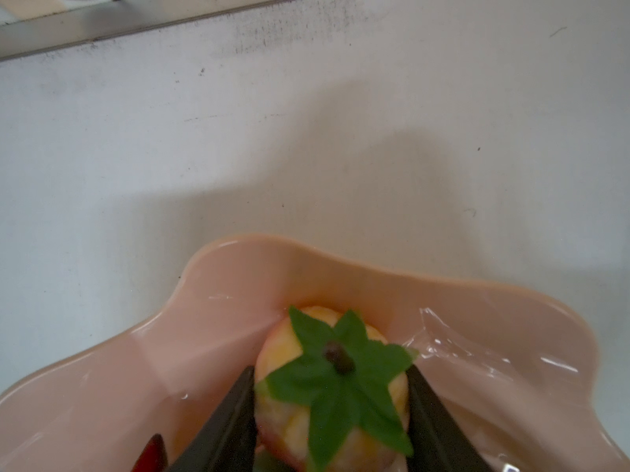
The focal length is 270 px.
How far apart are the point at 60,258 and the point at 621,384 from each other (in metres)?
0.321

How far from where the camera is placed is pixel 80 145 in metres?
0.167

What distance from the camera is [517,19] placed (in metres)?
0.132

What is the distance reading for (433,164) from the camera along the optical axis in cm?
13.8

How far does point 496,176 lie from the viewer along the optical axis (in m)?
0.134

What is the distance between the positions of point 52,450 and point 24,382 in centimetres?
2.6

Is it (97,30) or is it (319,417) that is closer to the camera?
(319,417)

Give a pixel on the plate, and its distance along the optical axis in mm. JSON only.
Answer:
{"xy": [107, 368], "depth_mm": 103}

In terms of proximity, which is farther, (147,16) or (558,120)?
(147,16)

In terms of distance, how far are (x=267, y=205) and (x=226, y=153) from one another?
38 mm

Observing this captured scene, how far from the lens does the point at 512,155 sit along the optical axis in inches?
5.24

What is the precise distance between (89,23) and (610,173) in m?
0.323

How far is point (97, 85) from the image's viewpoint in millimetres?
165

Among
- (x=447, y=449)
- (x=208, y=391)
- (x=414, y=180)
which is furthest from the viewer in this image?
(x=414, y=180)

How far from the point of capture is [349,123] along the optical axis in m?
0.144

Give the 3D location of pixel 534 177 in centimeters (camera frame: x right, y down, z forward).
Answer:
(11.6, -2.9, 13.2)

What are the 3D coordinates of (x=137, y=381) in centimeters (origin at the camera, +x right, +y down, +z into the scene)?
(-6.9, 5.3, 10.8)

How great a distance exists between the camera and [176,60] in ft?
0.519
